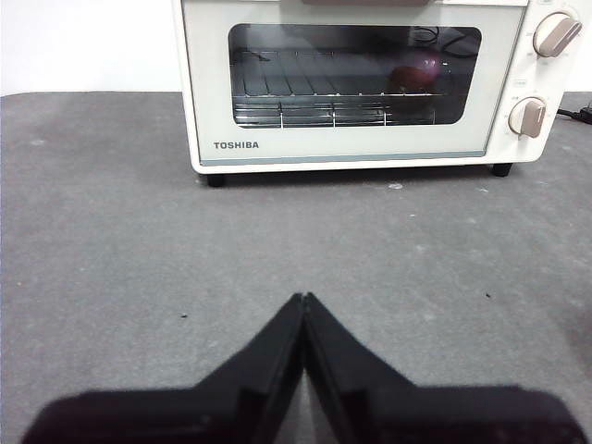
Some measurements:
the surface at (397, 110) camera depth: 40.0 centimeters
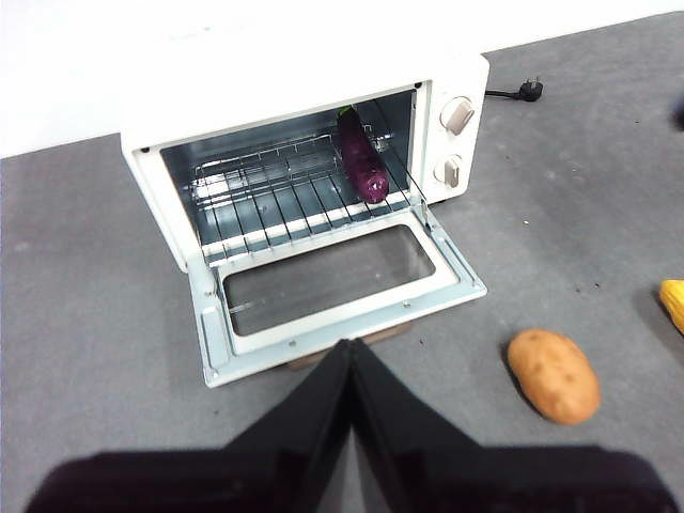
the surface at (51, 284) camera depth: 59.1 centimeters
